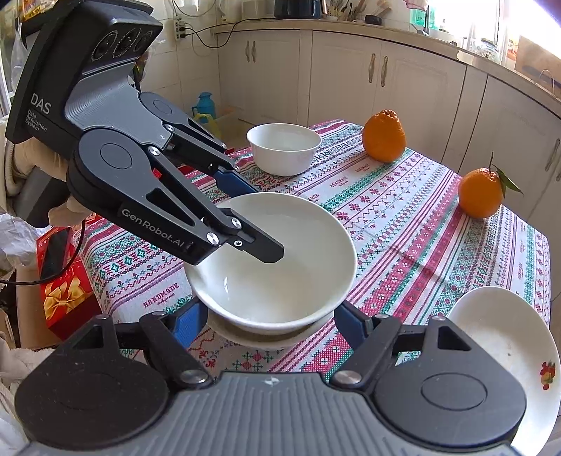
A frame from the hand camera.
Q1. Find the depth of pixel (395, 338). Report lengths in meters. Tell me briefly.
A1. The camera is separated from pixel (395, 338) by 0.079 m.

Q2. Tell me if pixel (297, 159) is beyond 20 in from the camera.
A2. No.

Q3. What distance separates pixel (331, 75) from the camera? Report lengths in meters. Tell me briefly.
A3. Looking through the camera, pixel (331, 75) is about 1.049 m away.

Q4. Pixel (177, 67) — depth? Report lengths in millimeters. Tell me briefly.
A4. In camera coordinates, pixel (177, 67) has a depth of 1386 mm.

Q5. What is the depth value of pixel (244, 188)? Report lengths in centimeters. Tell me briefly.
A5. In this image, the depth of pixel (244, 188) is roughly 18.8 cm.

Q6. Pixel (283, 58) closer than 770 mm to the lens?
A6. No.

